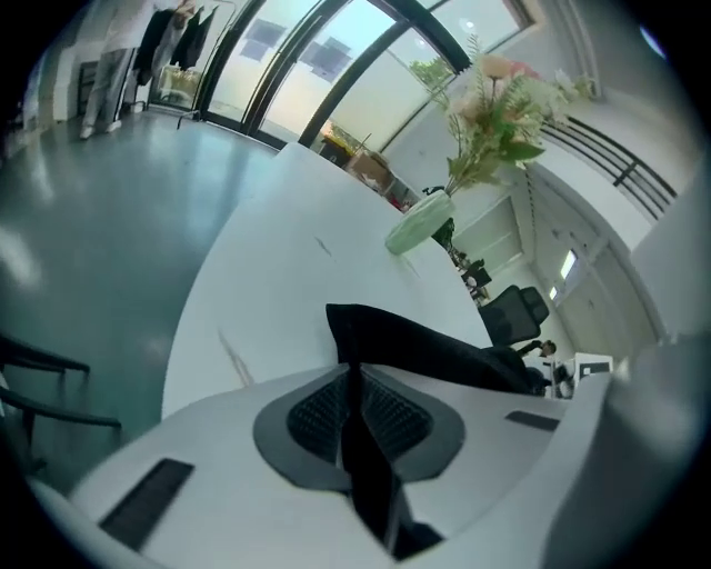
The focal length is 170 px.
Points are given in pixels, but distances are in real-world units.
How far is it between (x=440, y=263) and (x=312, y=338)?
485 mm

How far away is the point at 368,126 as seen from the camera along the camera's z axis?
1.84m

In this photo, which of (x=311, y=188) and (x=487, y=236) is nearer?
(x=311, y=188)

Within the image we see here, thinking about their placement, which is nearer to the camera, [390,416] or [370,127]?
[390,416]

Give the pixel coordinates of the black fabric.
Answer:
[433,350]

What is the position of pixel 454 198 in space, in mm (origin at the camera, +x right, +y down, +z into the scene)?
(1812, -1546, 2628)

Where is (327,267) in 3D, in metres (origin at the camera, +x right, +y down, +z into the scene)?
(-0.029, -0.016, 0.169)

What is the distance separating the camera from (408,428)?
0.06m

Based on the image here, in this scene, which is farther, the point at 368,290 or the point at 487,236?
the point at 487,236

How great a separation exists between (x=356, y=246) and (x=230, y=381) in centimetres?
19.8

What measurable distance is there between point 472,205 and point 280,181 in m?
3.77

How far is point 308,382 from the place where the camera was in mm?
80

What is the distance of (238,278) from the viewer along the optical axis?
4.12 inches

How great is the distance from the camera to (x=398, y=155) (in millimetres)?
2024

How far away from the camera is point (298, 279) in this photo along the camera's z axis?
0.452 feet

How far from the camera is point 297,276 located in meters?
0.14

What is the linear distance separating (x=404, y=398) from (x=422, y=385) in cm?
1.4

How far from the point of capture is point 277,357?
97 millimetres
